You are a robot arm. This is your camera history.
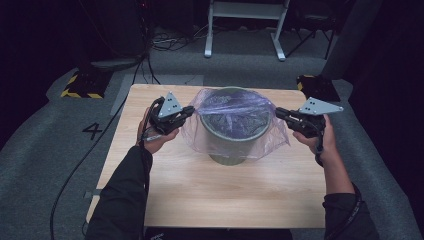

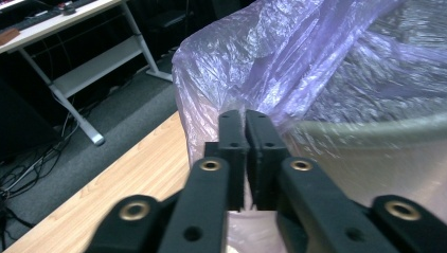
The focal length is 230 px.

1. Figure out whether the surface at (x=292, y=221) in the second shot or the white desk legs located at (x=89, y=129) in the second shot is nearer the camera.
The surface at (x=292, y=221) in the second shot.
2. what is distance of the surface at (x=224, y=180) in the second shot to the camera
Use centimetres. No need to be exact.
7 cm or so.
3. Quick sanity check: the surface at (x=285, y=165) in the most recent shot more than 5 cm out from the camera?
Yes
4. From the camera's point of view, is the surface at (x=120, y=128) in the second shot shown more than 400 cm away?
No
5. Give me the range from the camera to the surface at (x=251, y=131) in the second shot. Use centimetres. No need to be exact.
The surface at (x=251, y=131) in the second shot sits about 10 cm away.
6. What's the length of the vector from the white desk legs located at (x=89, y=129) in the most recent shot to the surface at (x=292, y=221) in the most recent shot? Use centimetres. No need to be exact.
Roughly 189 cm in a straight line.
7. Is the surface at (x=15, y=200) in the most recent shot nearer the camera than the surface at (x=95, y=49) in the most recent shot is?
Yes
